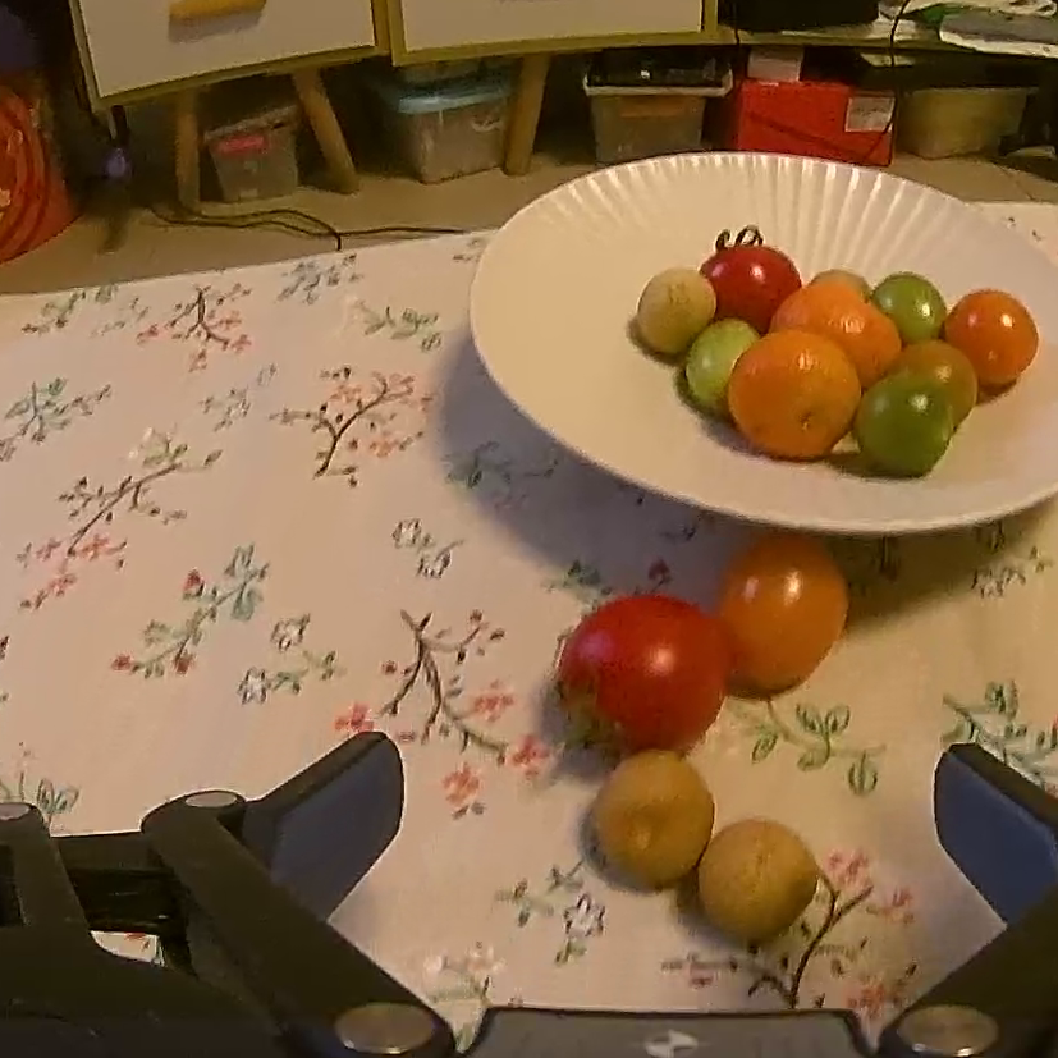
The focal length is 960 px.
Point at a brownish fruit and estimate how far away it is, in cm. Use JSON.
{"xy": [650, 820], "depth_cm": 19.1}
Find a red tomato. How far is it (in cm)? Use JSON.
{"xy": [644, 664], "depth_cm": 20.6}
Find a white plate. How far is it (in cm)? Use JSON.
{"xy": [566, 271], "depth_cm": 30.9}
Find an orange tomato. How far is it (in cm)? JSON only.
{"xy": [992, 329], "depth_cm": 27.8}
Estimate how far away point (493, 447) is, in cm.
29.1
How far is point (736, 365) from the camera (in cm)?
26.3
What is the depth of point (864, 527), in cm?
21.6
